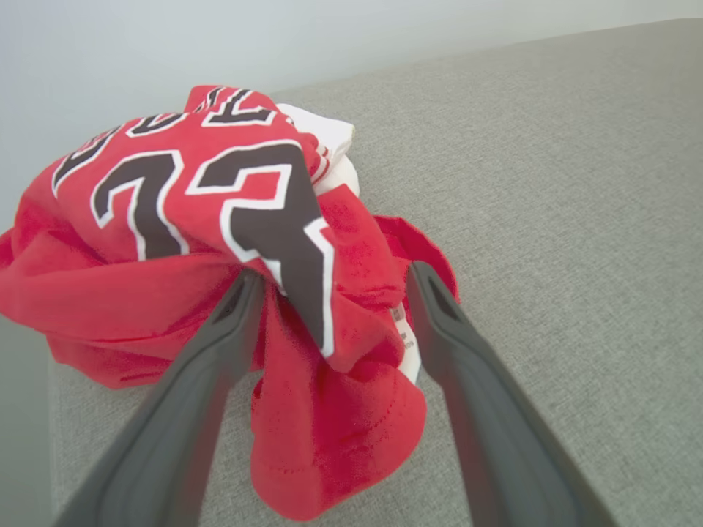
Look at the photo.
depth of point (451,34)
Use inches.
24.3
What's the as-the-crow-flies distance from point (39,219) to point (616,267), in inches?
11.7
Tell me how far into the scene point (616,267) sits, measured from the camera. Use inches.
9.1
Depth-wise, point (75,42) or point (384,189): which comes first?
point (384,189)
